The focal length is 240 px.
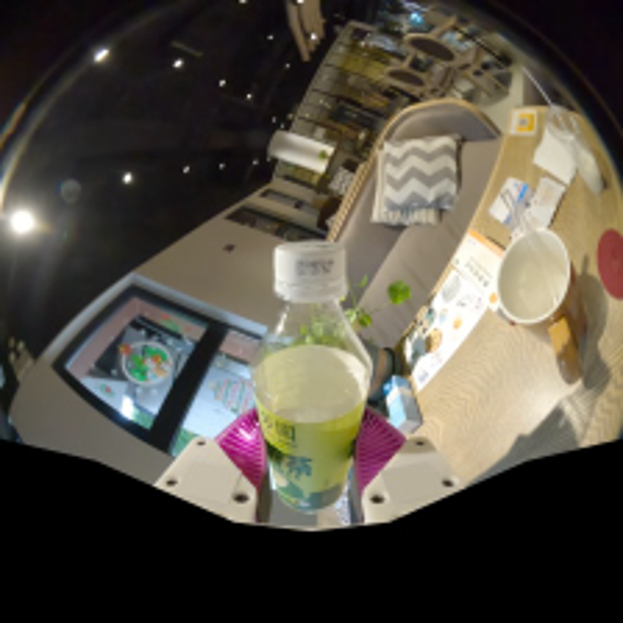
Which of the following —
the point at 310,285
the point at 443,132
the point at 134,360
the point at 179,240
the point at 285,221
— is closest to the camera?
the point at 310,285

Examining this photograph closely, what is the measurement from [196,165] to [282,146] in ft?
7.95

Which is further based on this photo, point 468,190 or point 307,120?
point 307,120

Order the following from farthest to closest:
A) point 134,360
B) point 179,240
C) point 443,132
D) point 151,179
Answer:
point 179,240, point 151,179, point 134,360, point 443,132

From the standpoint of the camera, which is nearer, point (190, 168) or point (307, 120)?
point (190, 168)

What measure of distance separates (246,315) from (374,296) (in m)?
1.09

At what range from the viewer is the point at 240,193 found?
4.19 meters

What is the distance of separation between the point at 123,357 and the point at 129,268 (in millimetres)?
1116

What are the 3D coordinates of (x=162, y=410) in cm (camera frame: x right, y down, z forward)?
(-87.3, 58.1, 112.1)

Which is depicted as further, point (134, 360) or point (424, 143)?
point (134, 360)

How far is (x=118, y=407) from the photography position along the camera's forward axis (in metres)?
0.95

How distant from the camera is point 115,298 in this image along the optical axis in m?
1.54

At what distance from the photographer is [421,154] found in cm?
85.5

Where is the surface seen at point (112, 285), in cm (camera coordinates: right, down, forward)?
(-187.5, -23.4, 167.0)

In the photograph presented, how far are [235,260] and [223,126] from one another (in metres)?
2.31

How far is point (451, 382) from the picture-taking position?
1.104 ft

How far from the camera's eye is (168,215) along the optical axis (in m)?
2.44

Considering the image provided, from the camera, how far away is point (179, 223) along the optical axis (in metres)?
2.74

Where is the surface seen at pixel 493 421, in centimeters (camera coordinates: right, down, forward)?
(23.5, 14.5, 22.1)

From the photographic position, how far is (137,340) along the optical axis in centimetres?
139.8

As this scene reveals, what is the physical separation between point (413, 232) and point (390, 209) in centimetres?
16.7

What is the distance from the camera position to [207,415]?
1253 mm

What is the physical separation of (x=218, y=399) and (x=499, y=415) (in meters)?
1.51
